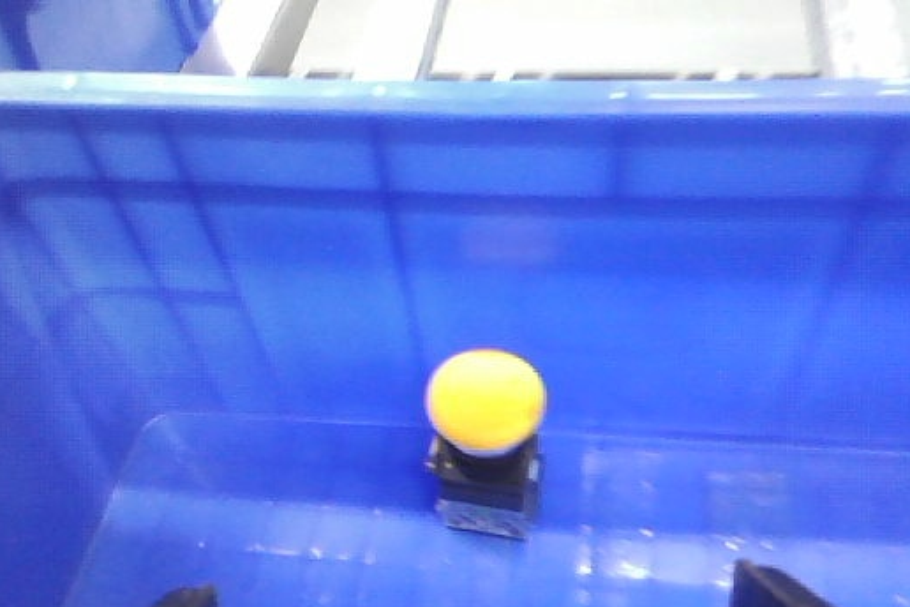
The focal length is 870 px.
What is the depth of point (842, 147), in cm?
23.6
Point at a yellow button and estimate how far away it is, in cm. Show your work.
Pixel: (484, 392)
Edges: (425, 402), (544, 402)
Span in the image = 544 - 425 = 119 px
Real span ≈ 3.9 cm
Distance = focal length · real span / span in the image = 870 · 3.9 / 119 = 28.5 cm
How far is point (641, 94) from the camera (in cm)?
23.7
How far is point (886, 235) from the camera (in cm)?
25.8
